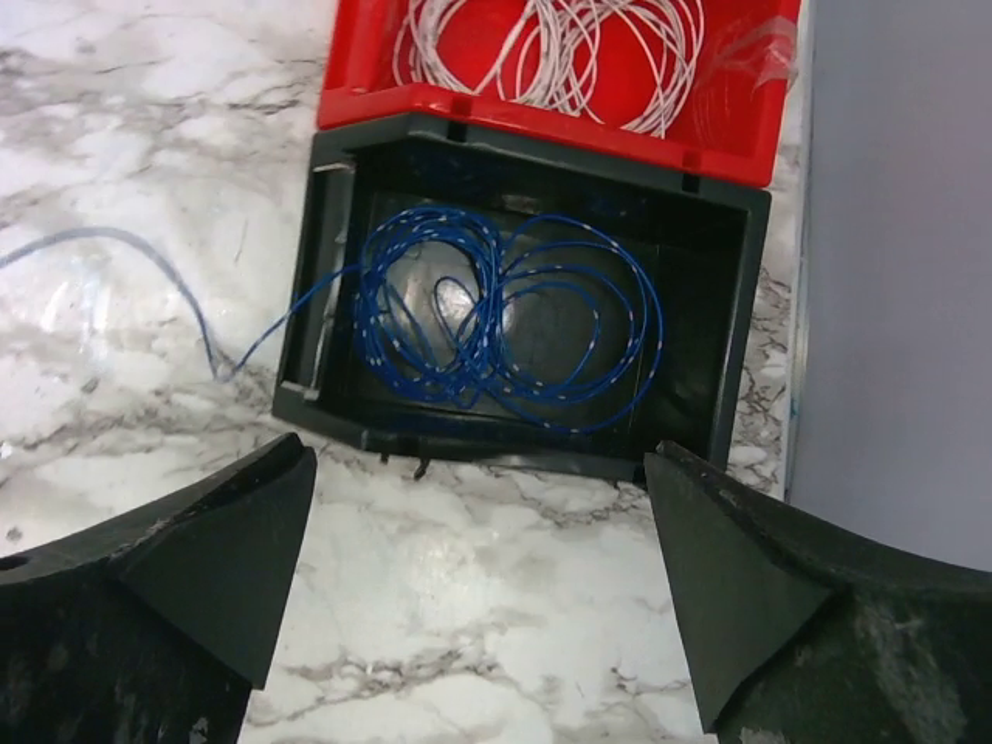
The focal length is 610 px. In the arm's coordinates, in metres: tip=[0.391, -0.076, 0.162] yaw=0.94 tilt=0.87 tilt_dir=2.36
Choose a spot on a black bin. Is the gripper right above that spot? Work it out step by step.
Black bin: pixel (693, 231)
Going straight down, the gripper lands at: (448, 424)
Offset right in the picture ≈ 0.111 m
Offset up in the picture ≈ 0.081 m
Picture right, in the arm's axes = (cos(yaw), sin(yaw)) = (cos(0.94), sin(0.94)) = (0.590, 0.808)
Picture up, in the arm's axes = (-sin(yaw), cos(yaw)) = (-0.808, 0.590)
Move = offset right × picture right + offset up × picture up = 0.111 × (0.590, 0.808) + 0.081 × (-0.808, 0.590) = (0.000, 0.137) m
New position = tip + move = (0.391, -0.076) + (0.000, 0.137) = (0.391, 0.061) m
Length of the move = √(0.000² + 0.137²) = 0.137 m
Lined up (within 0.02 m)? 0.137 ≥ 0.02, so no
